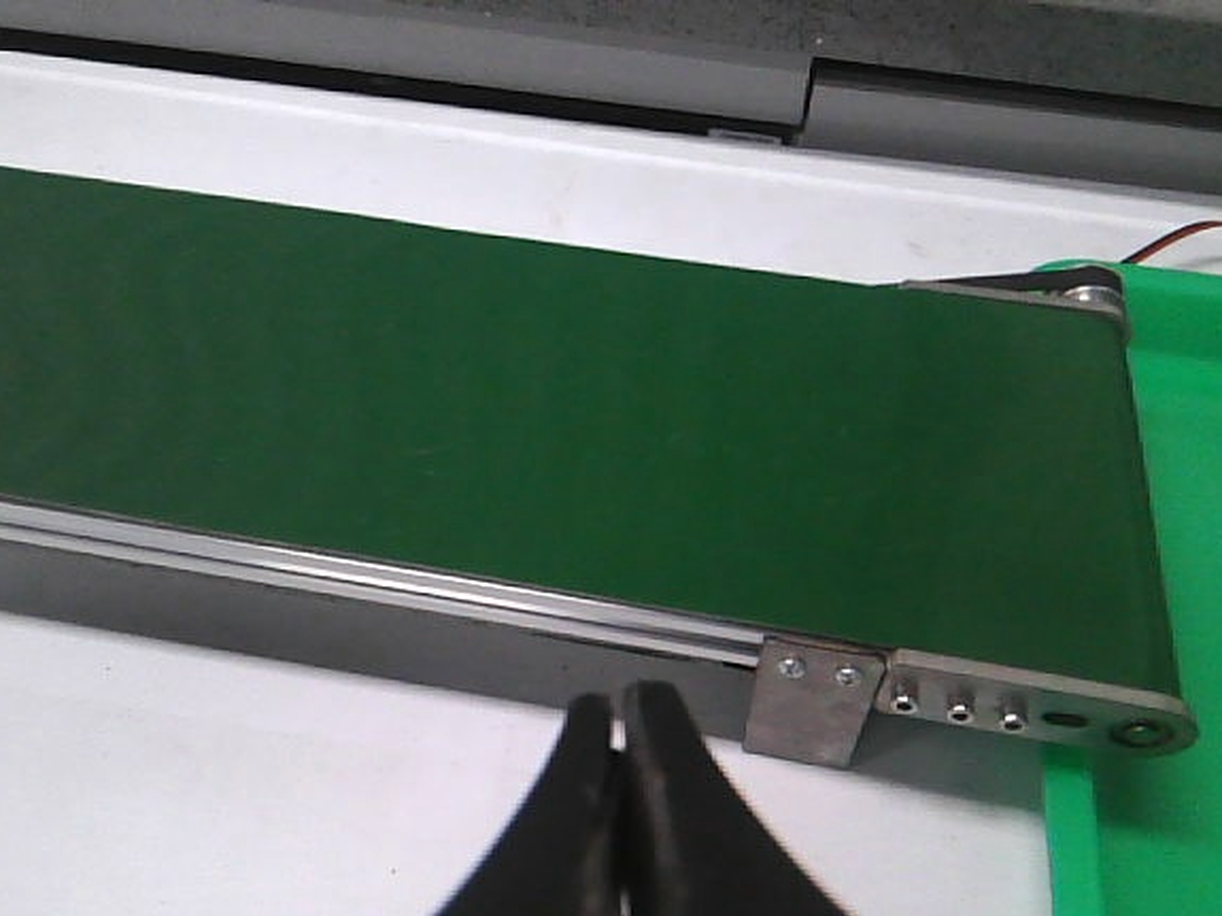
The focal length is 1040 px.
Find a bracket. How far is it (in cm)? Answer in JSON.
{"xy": [817, 698], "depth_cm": 30.2}
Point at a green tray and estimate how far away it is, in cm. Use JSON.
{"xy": [1216, 534], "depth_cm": 39.0}
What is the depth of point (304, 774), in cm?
33.4
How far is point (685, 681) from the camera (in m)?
0.32
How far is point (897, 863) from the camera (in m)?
0.32
